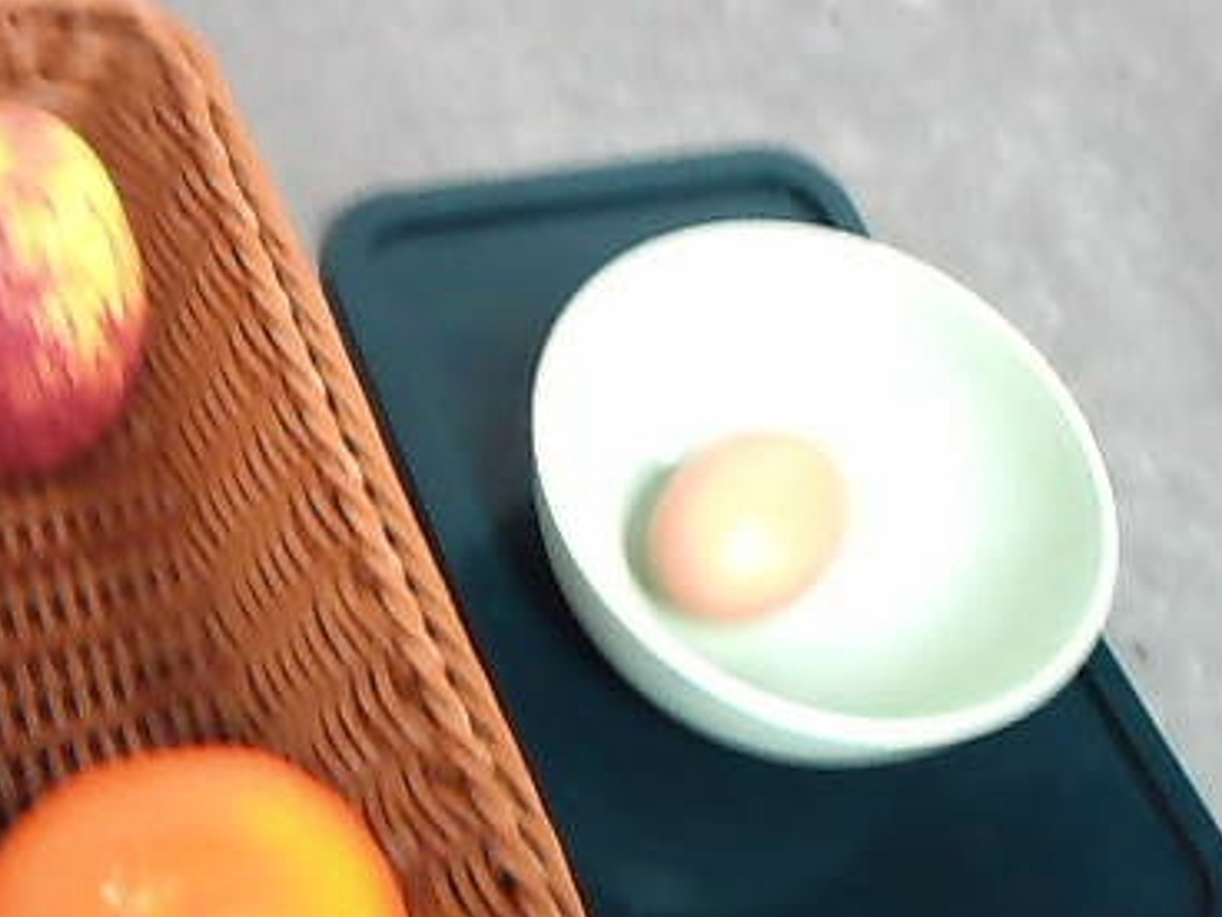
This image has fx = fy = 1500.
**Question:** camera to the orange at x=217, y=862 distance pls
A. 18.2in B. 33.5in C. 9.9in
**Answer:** C

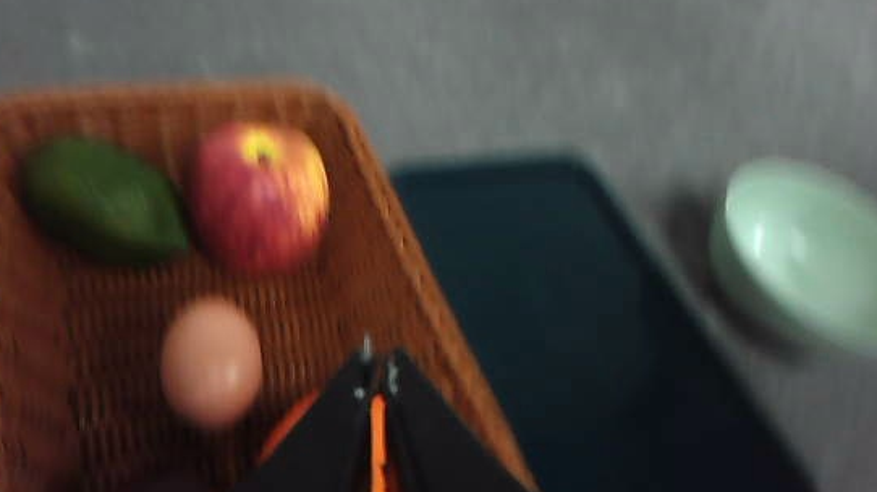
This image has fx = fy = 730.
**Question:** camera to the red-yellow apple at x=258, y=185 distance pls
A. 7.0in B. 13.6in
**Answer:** B

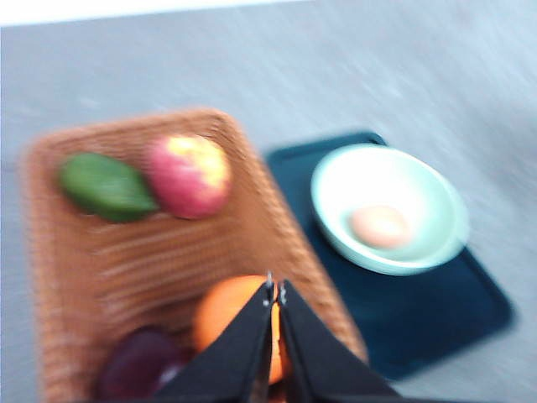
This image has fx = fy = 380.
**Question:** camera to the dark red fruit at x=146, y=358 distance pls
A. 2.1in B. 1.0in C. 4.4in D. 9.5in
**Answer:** D

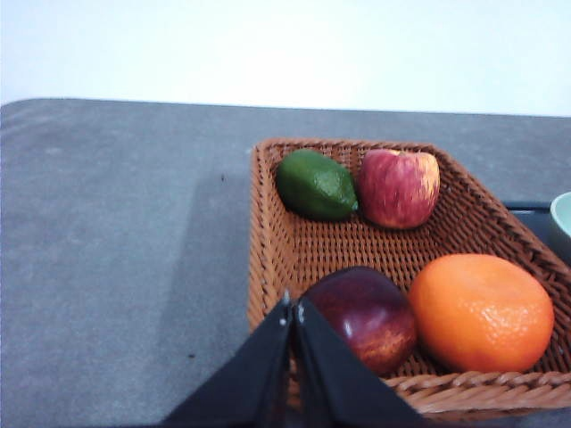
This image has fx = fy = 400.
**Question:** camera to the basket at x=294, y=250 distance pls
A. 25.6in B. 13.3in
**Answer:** B

